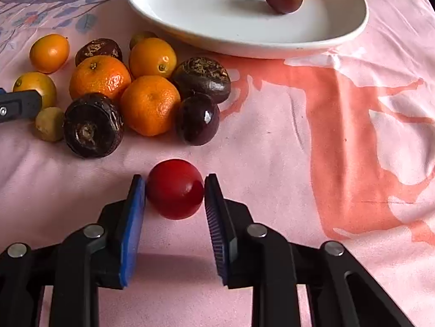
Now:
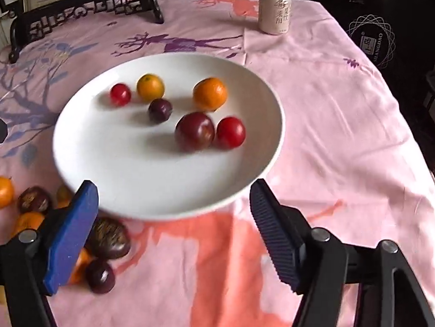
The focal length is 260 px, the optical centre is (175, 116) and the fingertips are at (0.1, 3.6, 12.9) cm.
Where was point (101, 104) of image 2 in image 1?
out of view
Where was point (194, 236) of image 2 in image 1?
[298, 86]
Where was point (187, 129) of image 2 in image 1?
out of view
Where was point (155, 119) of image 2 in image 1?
out of view
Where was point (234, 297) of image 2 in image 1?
[352, 150]
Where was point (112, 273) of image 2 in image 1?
[216, 115]
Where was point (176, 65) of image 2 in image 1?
out of view
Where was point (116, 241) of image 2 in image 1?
[218, 76]
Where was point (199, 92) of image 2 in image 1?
out of view
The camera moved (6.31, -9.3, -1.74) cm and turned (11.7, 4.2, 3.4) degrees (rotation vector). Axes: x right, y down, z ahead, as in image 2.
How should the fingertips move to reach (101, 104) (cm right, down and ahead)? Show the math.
Same point in image 1: out of view, so can't triangulate
Depth by eye ≈ 33.5 cm
Right of the camera ≈ -9.8 cm
Down from the camera ≈ -1.6 cm
Offset = (right, down, depth) - fingertips = (-9.8, -1.6, 33.5) - (0.1, 3.6, 12.9) = (-9.9, -5.2, 20.6) cm
Between the fingers? no
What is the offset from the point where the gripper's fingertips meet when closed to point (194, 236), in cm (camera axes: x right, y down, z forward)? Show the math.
Same point in image 1: (298, 86)
Lens distortion: too large to triangulate
Depth by eye ≈ 20.4 cm
Right of the camera ≈ 1.7 cm
Down from the camera ≈ 10.2 cm
Offset = (right, down, depth) - fingertips = (1.7, 10.2, 20.4) - (0.1, 3.6, 12.9) = (1.6, 6.6, 7.5) cm
Between the fingers? no
